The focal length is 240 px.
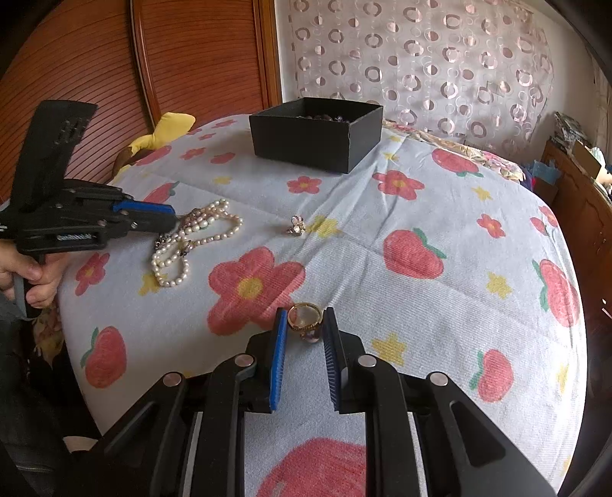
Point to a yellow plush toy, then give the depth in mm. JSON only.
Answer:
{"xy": [168, 126], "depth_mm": 552}

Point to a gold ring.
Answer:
(304, 317)

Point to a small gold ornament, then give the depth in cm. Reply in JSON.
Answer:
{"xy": [295, 226], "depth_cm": 17.5}

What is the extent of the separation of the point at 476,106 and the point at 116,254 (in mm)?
2190

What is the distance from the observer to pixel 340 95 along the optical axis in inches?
68.19

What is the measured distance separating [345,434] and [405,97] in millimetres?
2136

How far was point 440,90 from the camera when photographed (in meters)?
1.272

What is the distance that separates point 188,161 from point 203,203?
0.456ft

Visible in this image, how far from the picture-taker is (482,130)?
4.240ft

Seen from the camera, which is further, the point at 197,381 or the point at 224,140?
the point at 224,140

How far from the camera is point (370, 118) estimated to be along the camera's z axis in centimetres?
22.7

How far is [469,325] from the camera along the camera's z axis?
0.387 feet

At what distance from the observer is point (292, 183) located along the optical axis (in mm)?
228

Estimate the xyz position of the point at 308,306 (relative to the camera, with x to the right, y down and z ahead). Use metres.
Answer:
(0.002, 0.027, 0.132)

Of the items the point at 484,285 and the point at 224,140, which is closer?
the point at 484,285

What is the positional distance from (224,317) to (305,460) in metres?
0.093

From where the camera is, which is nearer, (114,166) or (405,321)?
(405,321)

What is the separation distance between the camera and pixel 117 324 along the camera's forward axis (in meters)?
0.128

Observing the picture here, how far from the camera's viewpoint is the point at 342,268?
15.4cm

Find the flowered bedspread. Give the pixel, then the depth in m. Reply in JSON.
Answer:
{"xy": [421, 214], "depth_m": 0.189}

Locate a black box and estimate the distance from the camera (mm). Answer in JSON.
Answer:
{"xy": [318, 130], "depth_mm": 208}

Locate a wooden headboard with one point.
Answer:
(191, 57)

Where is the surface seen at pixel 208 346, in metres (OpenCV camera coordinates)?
(-0.055, 0.051, 0.121)
